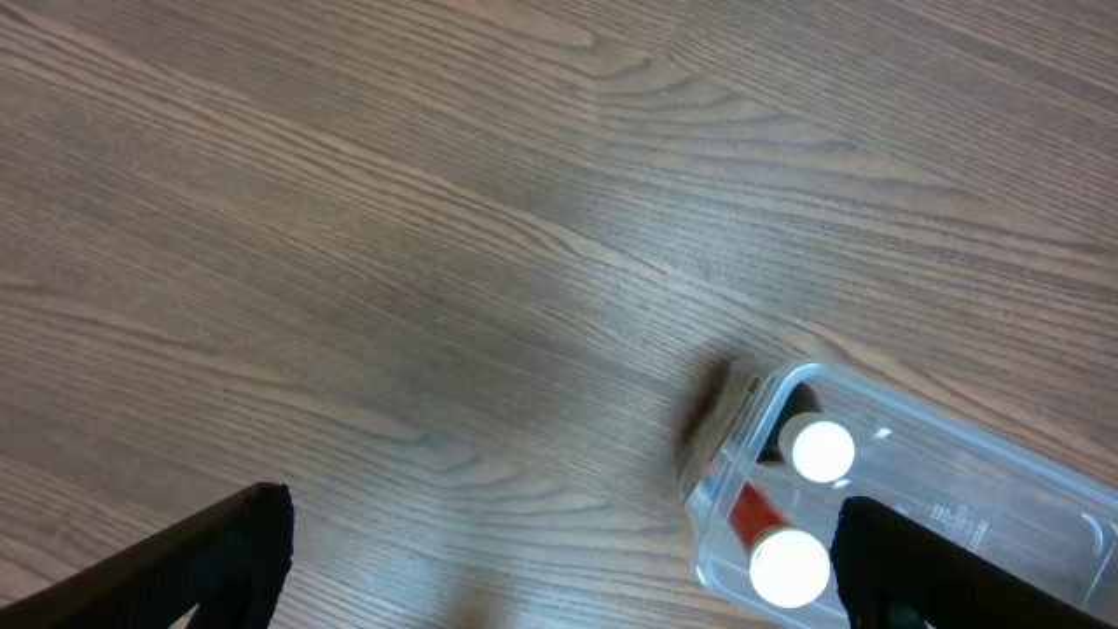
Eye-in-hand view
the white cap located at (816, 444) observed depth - 10 inches
